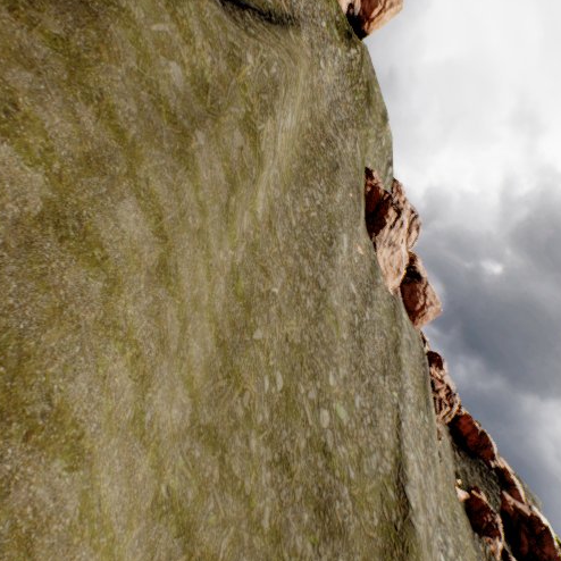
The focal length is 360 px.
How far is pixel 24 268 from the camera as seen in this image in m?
8.44

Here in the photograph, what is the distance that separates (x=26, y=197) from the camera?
28.7ft

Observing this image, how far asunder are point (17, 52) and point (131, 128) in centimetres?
348

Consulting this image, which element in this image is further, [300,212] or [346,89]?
[346,89]

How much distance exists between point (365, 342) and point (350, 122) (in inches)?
1236

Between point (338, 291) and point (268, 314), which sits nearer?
point (268, 314)

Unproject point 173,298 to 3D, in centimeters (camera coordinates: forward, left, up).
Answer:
(1334, 392, -61)

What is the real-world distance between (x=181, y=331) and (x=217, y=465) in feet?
21.4

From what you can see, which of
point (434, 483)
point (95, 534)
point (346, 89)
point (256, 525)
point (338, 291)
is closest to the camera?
point (95, 534)

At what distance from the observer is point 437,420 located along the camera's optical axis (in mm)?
52126

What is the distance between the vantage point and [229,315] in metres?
19.2

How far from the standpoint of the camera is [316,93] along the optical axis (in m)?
38.9

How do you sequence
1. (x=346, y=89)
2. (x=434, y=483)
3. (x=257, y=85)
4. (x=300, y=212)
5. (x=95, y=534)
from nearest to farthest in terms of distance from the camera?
(x=95, y=534)
(x=257, y=85)
(x=300, y=212)
(x=434, y=483)
(x=346, y=89)

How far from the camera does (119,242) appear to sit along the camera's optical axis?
10945mm

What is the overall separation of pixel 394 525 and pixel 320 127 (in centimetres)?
3722

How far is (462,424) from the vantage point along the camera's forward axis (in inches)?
2554

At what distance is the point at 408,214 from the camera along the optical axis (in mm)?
73706

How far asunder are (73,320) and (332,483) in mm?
21081

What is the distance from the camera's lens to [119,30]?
12701 millimetres

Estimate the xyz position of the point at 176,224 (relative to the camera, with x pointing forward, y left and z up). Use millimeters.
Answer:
(13824, 3969, 2176)

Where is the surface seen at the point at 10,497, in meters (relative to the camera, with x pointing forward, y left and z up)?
(7.23, 5.21, -4.19)

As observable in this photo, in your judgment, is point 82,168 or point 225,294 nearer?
point 82,168

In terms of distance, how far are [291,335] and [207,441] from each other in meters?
10.5
